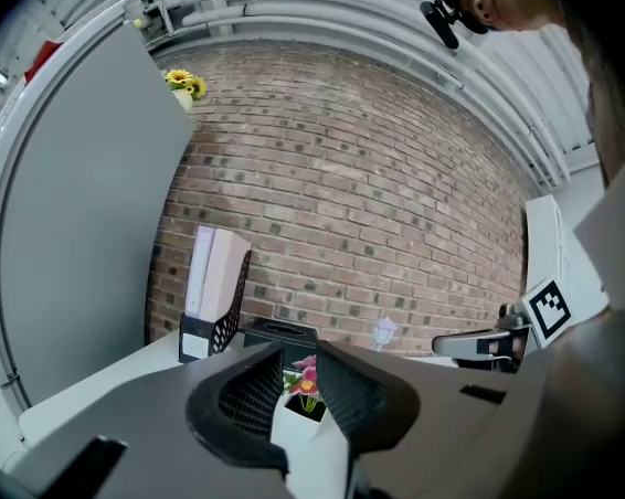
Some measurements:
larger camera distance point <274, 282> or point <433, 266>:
Point <433, 266>.
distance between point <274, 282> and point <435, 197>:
0.833 m.
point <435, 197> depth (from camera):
0.704 m.
